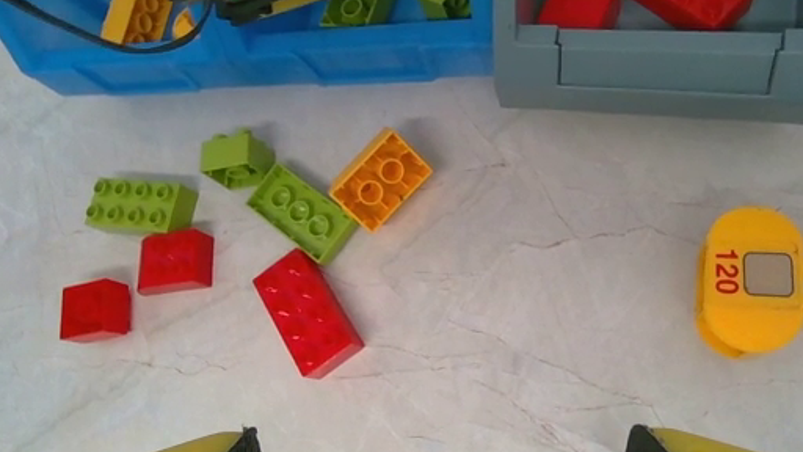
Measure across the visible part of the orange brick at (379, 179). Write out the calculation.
Real size ≈ 4.8 cm
Edge pixels: (348, 212), (412, 147)
Size in pixels = sqrt((412 - 348)^2 + (212 - 147)^2) = 91 px
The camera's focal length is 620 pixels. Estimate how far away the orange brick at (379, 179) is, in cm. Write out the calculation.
Depth = focal length * real size / size in pixels = 620 * 4.8 / 91 = 32.7 cm
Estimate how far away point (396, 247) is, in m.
0.34
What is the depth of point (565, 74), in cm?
28.5
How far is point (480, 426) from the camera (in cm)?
30.1
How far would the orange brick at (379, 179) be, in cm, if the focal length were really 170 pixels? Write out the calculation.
Depth = focal length * real size / size in pixels = 170 * 4.8 / 91 = 9.0 cm
